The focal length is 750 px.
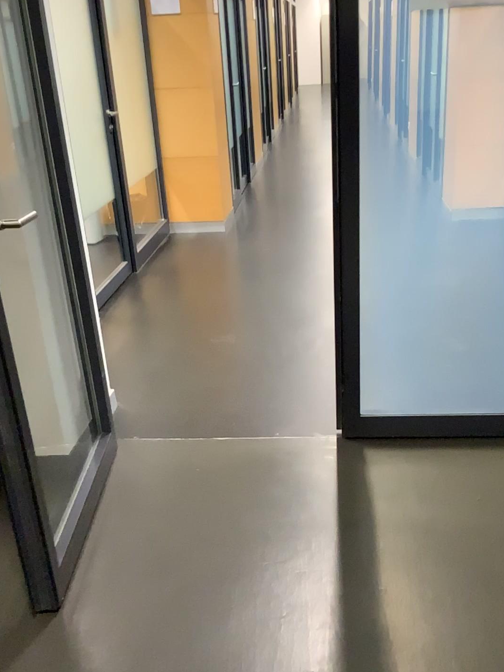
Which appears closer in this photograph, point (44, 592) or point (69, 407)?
point (44, 592)

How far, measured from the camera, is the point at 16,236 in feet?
7.81

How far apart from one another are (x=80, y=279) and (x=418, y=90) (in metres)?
1.26

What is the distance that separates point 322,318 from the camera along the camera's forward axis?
4052mm

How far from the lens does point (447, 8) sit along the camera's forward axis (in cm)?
225

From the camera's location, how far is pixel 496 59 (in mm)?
2281

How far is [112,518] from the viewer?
2.42 metres

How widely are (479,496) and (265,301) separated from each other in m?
2.20

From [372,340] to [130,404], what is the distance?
43.9 inches

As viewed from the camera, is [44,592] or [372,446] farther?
[372,446]

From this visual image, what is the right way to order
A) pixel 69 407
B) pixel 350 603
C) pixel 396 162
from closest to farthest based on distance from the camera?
1. pixel 350 603
2. pixel 396 162
3. pixel 69 407

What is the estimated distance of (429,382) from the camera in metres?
2.71

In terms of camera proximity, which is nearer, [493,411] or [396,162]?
[396,162]

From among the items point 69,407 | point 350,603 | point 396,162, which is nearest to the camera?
point 350,603

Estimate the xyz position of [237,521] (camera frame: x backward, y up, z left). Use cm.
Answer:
(-237, -59, 5)

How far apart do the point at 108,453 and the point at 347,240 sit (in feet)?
3.71

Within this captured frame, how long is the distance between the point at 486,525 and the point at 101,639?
1174 mm

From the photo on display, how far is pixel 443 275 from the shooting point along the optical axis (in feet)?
8.35

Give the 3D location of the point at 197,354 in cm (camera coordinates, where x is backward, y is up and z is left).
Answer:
(-367, -9, 26)

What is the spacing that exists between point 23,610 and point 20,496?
0.36 m

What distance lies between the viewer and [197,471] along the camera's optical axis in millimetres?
2657

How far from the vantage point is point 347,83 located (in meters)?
2.34

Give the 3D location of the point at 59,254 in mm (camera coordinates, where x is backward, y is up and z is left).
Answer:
(-2476, 261, 621)
